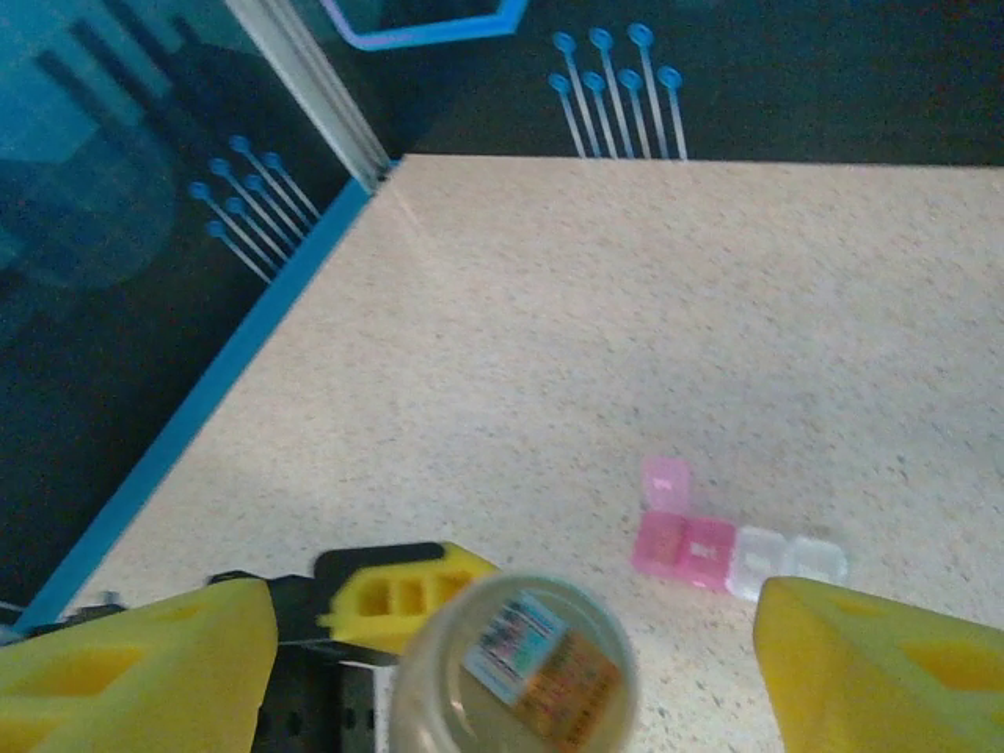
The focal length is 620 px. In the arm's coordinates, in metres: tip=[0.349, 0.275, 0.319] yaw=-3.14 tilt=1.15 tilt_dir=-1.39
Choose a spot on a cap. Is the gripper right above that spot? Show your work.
Cap: pixel (513, 661)
Spot straight below the gripper: (565, 651)
Error right in the picture ≈ -0.008 m
Error up in the picture ≈ -0.002 m
Picture right, in the arm's axes = (cos(yaw), sin(yaw)) = (cos(-3.14), sin(-3.14)) = (-1.000, -0.002)
Picture up, in the arm's axes = (-sin(yaw), cos(yaw)) = (0.002, -1.000)
Move = error right × picture right + error up × picture up = -0.008 × (-1.000, -0.002) + (-0.002) × (0.002, -1.000) = (0.008, 0.002) m
Target = tip + move = (0.349, 0.275) + (0.008, 0.002) = (0.357, 0.277) m
Distance to move = √(0.008² + 0.002²) = 0.008 m
Lined up (within 0.02 m)? 0.008 < 0.02, so yes
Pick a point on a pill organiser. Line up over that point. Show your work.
Pill organiser: pixel (730, 542)
Spot straight below the gripper: (565, 651)
Error right in the picture ≈ 0.029 m
Error up in the picture ≈ 0.115 m
Picture right, in the arm's axes = (cos(yaw), sin(yaw)) = (cos(-3.14), sin(-3.14)) = (-1.000, -0.002)
Picture up, in the arm's axes = (-sin(yaw), cos(yaw)) = (0.002, -1.000)
Move = error right × picture right + error up × picture up = 0.029 × (-1.000, -0.002) + 0.115 × (0.002, -1.000) = (-0.029, -0.115) m
Target = tip + move = (0.349, 0.275) + (-0.029, -0.115) = (0.320, 0.160) m
Distance to move = √((-0.029)² + (-0.115)²) = 0.119 m
Already lined up (within 0.02 m)? 0.119 ≥ 0.02, so no
